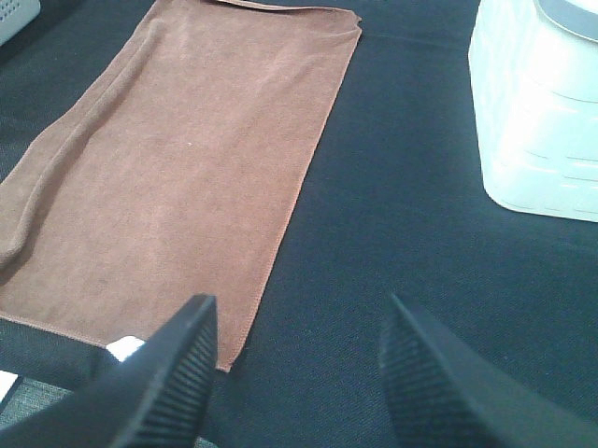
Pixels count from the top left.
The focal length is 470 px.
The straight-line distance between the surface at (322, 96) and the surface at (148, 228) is 27.4 centimetres.
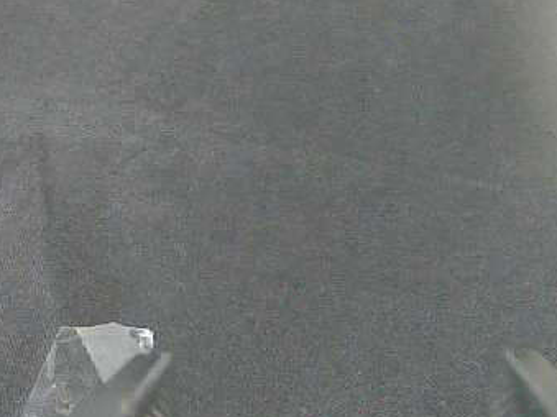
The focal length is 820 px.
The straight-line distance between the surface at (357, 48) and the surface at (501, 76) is 9.7 centimetres.
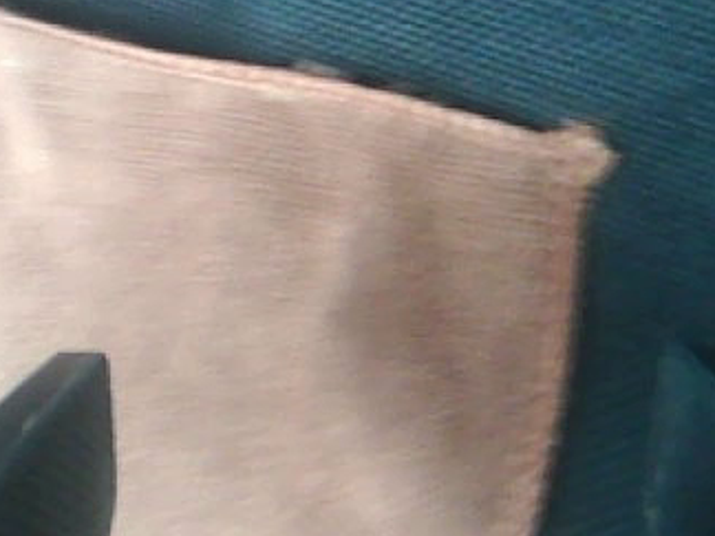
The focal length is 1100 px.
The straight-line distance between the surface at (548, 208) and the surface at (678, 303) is 1.9 centimetres.
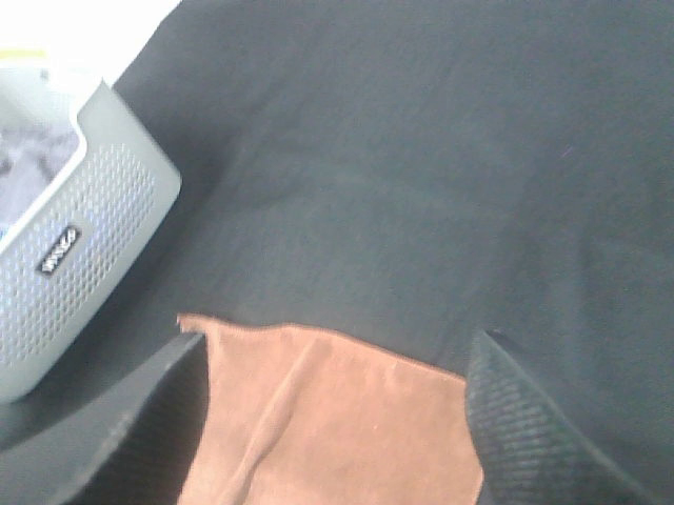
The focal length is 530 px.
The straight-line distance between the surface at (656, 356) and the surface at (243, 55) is 60.5 centimetres.
